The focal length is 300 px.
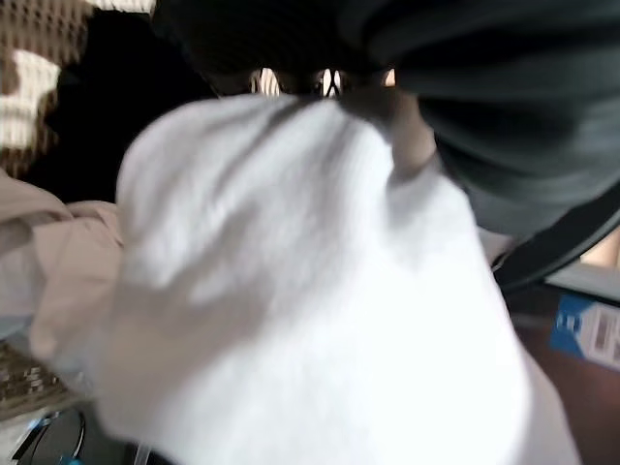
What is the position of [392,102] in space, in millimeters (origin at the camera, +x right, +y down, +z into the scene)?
(18, -35, 73)

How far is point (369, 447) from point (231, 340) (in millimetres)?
40

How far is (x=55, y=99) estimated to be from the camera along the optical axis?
19.9cm

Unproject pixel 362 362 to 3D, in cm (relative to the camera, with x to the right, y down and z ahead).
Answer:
(1.1, 2.7, 7.1)

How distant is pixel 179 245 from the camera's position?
72 millimetres

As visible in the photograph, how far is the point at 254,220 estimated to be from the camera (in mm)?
73

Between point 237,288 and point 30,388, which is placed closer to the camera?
point 237,288

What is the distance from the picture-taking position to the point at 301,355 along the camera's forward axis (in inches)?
2.69

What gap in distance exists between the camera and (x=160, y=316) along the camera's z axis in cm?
7.3

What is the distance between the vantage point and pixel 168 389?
2.63 inches

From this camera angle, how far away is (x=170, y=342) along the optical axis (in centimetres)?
7.1

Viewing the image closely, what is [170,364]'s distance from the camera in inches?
2.74

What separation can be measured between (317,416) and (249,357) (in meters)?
0.02

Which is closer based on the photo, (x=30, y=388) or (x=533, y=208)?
(x=533, y=208)

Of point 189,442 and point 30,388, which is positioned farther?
point 30,388

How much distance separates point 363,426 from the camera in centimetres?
7.0

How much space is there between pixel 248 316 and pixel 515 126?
0.06 meters

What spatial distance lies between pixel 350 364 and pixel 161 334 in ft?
0.15

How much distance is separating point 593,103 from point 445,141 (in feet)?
0.08

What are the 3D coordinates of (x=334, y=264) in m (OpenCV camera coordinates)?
(0.004, 0.004, 0.069)

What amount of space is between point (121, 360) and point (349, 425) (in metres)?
0.06
